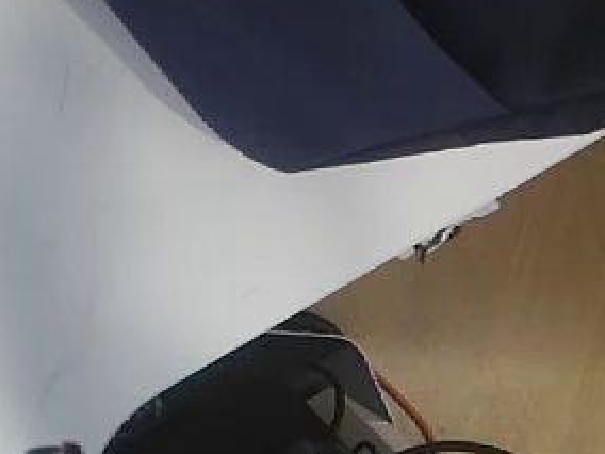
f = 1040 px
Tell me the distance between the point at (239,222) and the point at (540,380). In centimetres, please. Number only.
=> 97.0
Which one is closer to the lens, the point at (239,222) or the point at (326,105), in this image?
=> point at (326,105)
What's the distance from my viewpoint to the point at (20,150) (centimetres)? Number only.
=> 32.6
